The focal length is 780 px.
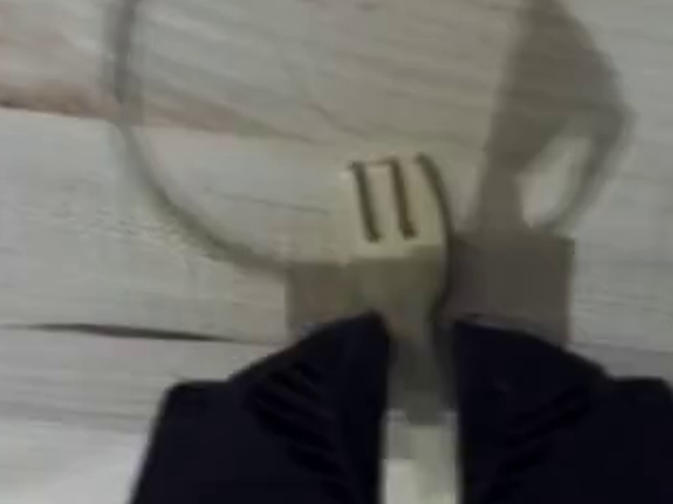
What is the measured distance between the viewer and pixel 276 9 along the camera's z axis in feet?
0.58

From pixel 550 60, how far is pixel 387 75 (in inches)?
1.43

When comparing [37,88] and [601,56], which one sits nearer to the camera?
[601,56]

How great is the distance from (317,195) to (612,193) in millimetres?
71

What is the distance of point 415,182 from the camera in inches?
7.29

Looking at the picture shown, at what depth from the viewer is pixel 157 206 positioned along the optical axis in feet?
0.65

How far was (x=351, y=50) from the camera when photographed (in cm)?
17.7

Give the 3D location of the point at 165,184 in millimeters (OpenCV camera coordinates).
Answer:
(-41, -16, 196)

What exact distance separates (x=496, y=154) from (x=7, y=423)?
160 mm

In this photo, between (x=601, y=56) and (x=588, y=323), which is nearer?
(x=601, y=56)

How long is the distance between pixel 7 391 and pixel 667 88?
7.60 inches

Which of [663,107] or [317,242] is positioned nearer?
[663,107]

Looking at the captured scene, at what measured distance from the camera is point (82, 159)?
19.6 centimetres

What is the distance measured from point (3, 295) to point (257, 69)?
0.09 metres

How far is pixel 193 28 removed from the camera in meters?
0.18

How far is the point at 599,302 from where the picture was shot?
0.640 feet

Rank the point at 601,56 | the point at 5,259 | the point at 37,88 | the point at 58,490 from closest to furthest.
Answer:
the point at 601,56 < the point at 37,88 < the point at 5,259 < the point at 58,490

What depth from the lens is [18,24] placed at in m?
0.18

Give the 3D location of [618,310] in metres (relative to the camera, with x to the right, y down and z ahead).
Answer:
(0.073, 0.015, 0.195)

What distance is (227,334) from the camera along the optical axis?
0.21m

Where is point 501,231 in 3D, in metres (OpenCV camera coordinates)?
(0.041, -0.005, 0.190)

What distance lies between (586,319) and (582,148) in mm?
46

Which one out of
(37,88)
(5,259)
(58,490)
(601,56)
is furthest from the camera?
(58,490)
